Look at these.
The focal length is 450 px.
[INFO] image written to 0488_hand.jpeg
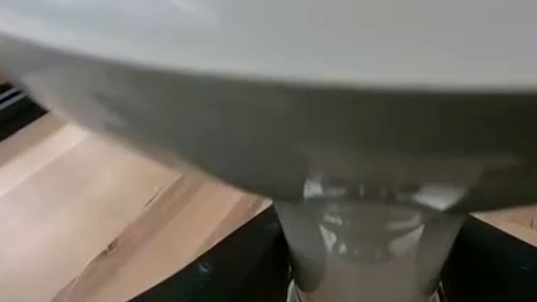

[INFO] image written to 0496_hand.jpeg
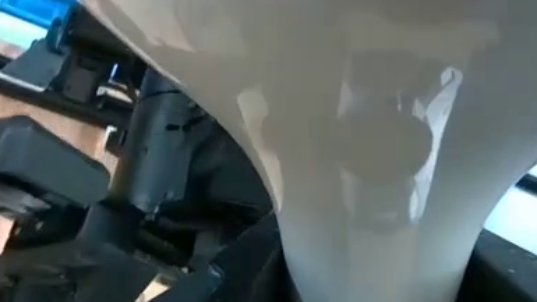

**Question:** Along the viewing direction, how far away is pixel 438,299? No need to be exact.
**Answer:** around 3 in

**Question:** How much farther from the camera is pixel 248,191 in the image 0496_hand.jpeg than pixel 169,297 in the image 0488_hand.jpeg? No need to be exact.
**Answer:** 5 in

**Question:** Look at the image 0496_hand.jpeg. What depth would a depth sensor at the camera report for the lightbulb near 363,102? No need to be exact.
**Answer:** around 2 in

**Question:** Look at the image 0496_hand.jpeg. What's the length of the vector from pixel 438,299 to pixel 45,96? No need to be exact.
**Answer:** around 22 in

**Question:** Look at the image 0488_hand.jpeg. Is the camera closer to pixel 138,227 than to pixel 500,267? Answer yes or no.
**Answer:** no

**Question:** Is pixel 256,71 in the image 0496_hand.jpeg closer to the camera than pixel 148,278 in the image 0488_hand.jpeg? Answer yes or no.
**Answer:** yes

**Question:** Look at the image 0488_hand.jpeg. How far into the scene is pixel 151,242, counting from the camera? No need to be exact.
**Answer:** around 9 in

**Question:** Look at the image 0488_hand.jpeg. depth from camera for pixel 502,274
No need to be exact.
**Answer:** around 3 in

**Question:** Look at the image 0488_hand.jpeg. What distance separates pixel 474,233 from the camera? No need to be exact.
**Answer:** around 3 in

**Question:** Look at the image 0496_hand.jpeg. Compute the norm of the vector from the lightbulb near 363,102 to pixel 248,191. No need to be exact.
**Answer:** around 6 in

